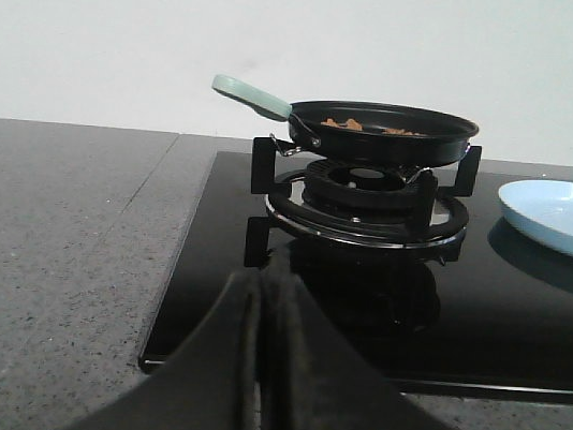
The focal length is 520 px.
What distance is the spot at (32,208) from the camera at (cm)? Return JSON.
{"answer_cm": 43.0}
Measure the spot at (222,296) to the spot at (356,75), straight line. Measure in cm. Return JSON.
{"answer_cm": 64.0}
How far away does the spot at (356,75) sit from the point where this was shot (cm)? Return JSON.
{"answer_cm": 70.8}
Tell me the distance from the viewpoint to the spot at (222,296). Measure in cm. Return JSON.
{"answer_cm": 11.2}
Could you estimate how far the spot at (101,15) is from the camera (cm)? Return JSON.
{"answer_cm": 66.5}
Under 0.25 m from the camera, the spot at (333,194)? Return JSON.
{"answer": false}
